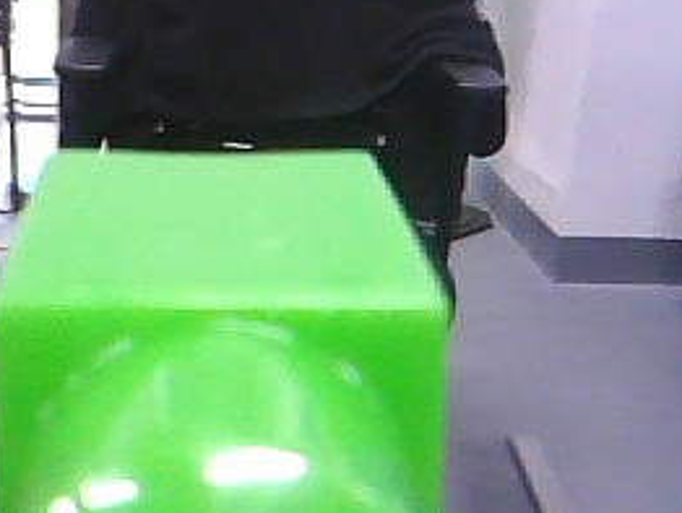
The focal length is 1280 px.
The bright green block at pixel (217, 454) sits 3.1 in from the camera.
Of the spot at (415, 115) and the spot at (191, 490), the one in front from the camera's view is the spot at (191, 490).
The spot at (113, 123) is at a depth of 77.0 in.
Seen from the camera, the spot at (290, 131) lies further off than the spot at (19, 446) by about 75.5 in.
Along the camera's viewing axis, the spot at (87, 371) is 3.5 in out.
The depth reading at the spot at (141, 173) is 4.5 in.
